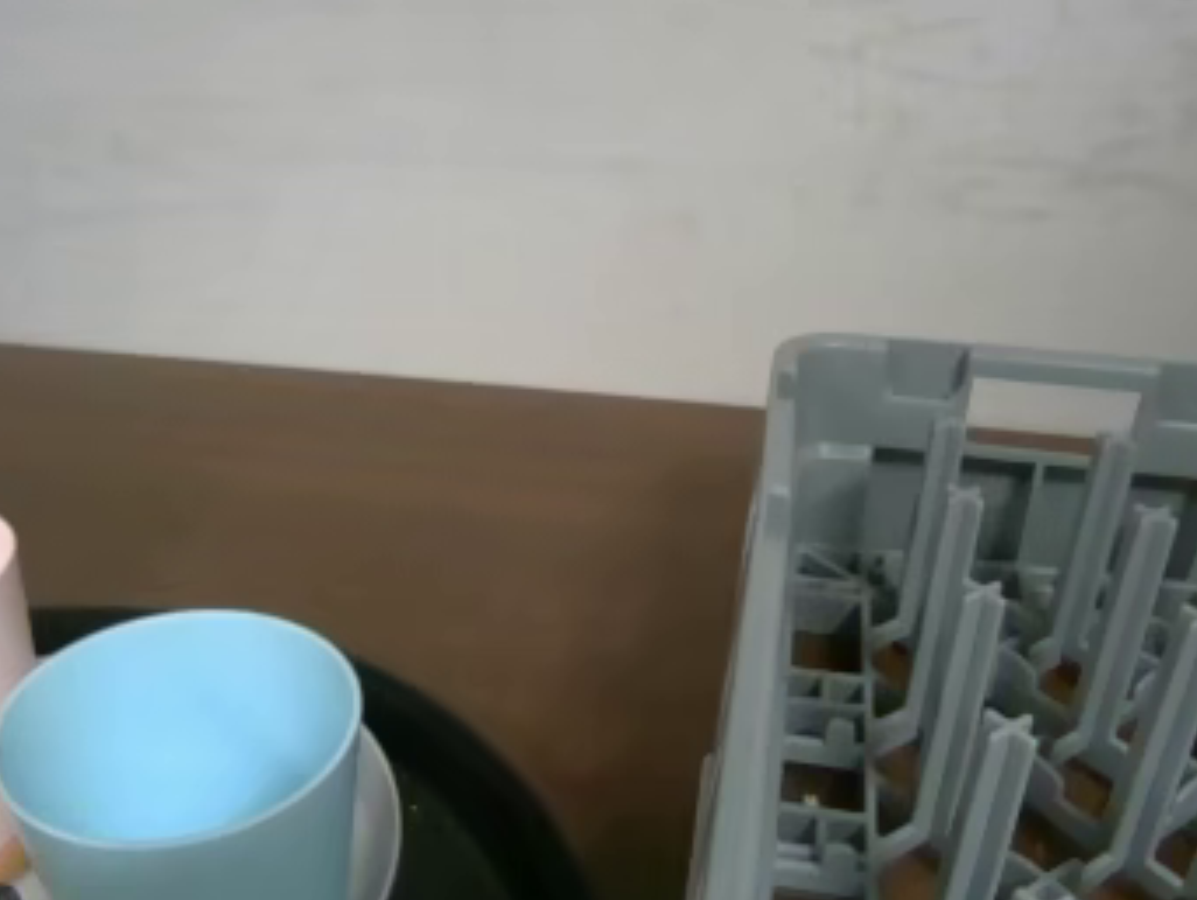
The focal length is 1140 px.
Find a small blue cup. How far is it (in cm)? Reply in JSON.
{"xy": [176, 740], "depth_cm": 27.9}
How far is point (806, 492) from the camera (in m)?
0.445
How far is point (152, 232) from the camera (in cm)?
64.3
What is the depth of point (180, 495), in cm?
53.3
